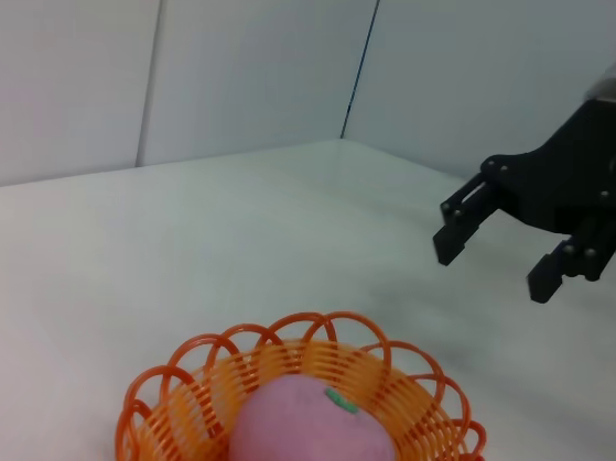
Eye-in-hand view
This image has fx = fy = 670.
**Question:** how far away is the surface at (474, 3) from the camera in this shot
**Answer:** Approximately 79.0 cm.

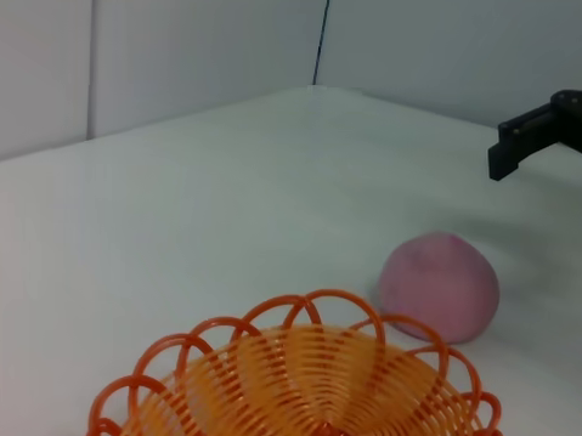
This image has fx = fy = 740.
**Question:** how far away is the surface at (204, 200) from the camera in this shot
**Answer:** Approximately 51.8 cm.

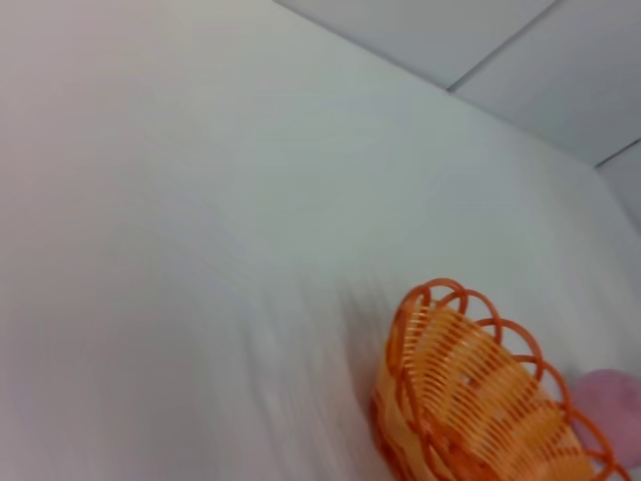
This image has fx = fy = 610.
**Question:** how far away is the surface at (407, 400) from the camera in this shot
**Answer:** Approximately 24.9 cm.

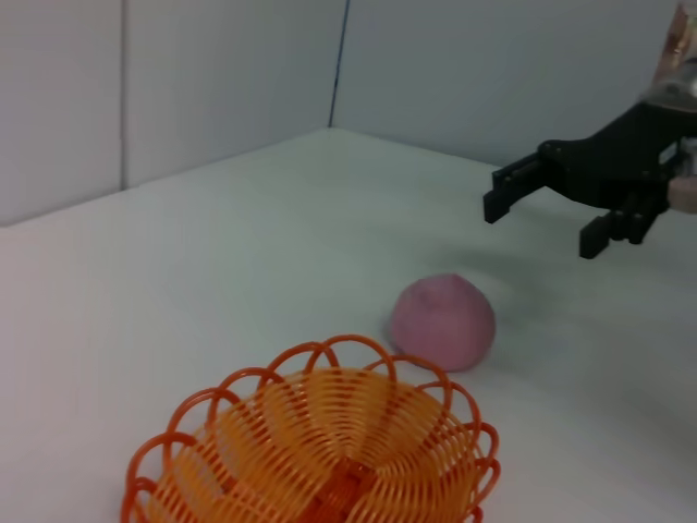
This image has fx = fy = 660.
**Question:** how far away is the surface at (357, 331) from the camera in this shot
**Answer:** Approximately 41.9 cm.

